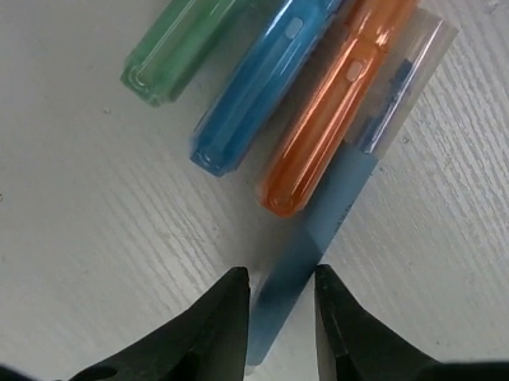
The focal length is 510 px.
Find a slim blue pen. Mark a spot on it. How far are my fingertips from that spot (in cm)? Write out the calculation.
Where the fingertips would meet: pixel (281, 277), depth ≈ 14.9 cm
Slim blue pen: pixel (224, 135), depth ≈ 12.0 cm
Forward = object depth - fingertip depth = 12.0 - 14.9 = -2.9 cm
Right of the fingertips ≈ -1.2 cm
Down from the fingertips ≈ -3.7 cm
Straight-line distance = √(forward² + right² + down²) = √((-2.9)² + (-1.2)² + (-3.7)²) = 4.9 cm
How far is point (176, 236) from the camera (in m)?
0.152
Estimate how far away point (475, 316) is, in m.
0.162
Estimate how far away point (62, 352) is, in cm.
16.7
